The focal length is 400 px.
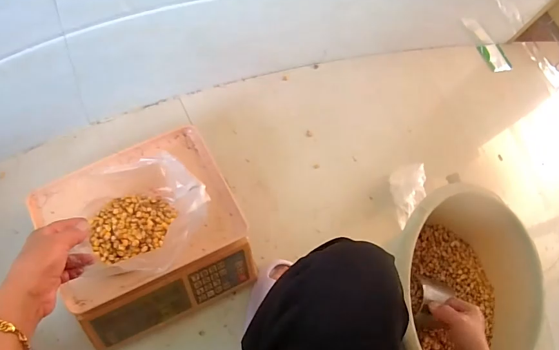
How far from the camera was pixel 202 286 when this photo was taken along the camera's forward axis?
0.678 m

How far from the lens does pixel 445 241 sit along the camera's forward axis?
0.703m

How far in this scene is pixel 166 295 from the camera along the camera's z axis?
64.9cm

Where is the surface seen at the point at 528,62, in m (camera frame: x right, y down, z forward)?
(1.019, -0.498, 1.349)

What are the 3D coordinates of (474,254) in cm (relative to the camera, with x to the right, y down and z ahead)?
(39.0, 13.5, 70.8)

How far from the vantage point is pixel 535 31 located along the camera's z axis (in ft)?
4.972

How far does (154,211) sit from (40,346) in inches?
13.39

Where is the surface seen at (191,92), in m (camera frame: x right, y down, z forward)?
(-0.192, -0.190, 0.878)

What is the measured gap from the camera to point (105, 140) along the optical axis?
79.1cm

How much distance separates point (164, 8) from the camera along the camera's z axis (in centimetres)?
61.9

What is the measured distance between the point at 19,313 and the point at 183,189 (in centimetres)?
25.4

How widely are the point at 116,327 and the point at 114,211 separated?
0.206 metres

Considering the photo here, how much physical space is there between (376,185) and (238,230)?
41.4 centimetres

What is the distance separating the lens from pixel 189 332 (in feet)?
2.244

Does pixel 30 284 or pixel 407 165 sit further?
pixel 407 165

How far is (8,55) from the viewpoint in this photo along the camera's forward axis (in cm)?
49.1

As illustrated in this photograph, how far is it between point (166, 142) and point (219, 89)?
262 mm

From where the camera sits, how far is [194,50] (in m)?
0.781

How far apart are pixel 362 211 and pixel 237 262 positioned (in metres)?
0.342
